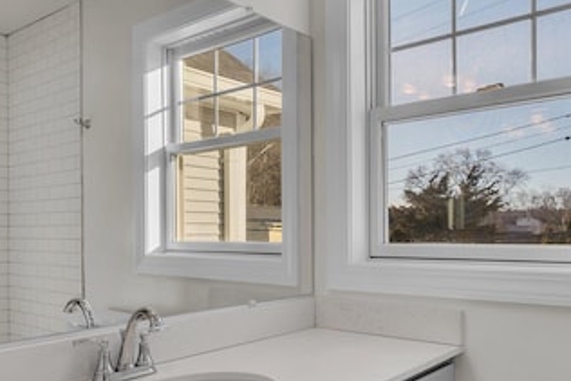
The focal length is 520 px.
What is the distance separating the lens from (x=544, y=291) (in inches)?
52.9

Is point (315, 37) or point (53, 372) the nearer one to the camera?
point (53, 372)

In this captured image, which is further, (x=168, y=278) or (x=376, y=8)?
(x=376, y=8)

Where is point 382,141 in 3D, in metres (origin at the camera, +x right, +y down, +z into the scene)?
(0.36, -0.17, 1.87)

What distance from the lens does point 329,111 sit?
1.90m

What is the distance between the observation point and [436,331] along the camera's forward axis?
1548 millimetres

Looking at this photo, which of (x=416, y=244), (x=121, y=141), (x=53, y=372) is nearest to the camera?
(x=53, y=372)

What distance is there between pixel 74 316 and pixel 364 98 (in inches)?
46.5

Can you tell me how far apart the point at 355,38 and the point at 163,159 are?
0.82 m

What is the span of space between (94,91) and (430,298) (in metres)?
1.12

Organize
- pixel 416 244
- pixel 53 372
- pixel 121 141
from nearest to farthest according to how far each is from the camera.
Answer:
pixel 53 372 < pixel 121 141 < pixel 416 244

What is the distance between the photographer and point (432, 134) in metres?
1.76

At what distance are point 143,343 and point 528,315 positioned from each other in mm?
1041

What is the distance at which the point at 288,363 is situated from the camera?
137cm

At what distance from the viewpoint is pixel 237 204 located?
70.8 inches

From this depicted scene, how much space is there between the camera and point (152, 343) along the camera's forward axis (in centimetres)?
140

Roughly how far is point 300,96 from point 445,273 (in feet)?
2.72

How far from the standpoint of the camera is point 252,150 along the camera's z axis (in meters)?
1.85

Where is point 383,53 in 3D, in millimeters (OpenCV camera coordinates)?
(367, -493, 1915)

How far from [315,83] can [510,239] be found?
2.95ft

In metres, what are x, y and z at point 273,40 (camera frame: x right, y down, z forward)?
(-0.03, -0.52, 1.91)

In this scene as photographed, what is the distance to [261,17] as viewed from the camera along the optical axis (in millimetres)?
1837
